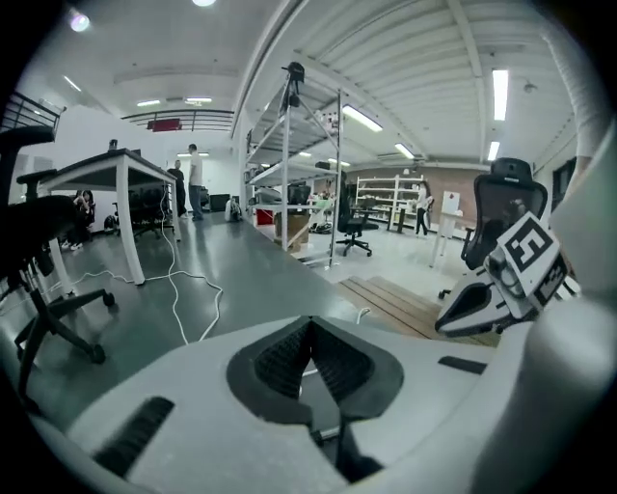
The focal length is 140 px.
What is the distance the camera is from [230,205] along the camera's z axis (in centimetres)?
255.5

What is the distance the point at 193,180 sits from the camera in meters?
2.673
